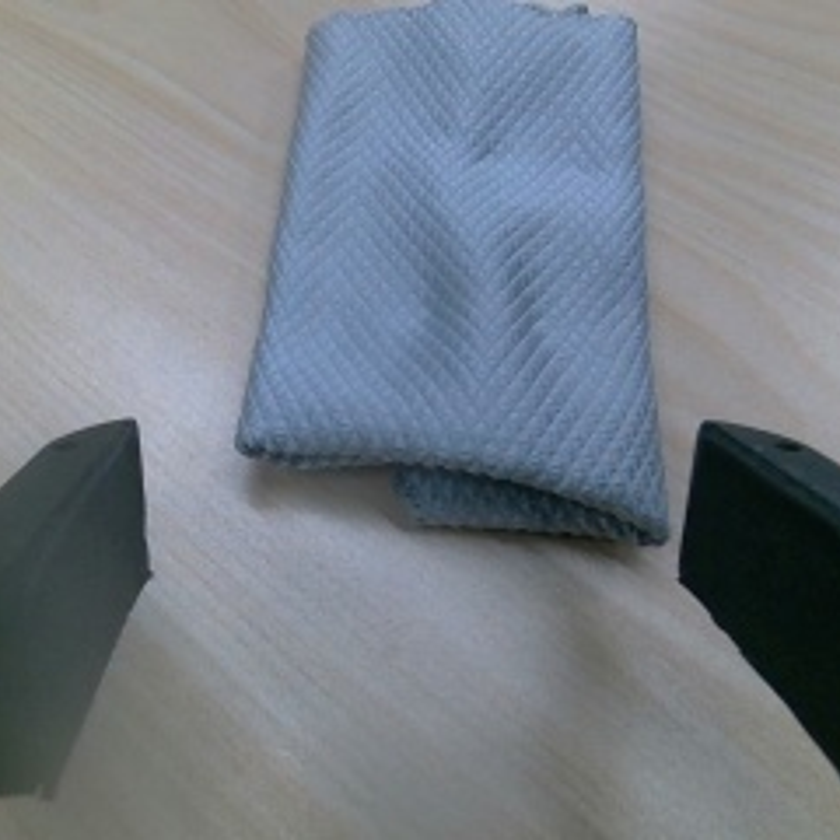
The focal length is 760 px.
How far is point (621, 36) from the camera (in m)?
0.175
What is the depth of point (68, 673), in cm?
7.2
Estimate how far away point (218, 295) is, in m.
0.154
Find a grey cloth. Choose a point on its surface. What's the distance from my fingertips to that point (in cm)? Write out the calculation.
Where the fingertips would meet: at (405, 463), depth ≈ 11.2 cm
Grey cloth: at (453, 355), depth ≈ 12.9 cm
Ahead = object depth - fingertip depth = 12.9 - 11.2 = 1.7 cm
Right of the fingertips ≈ 0.9 cm
Down from the fingertips ≈ -1.7 cm
Distance = √(ahead² + right² + down²) = √(1.7² + 0.9² + (-1.7)²) = 2.6 cm
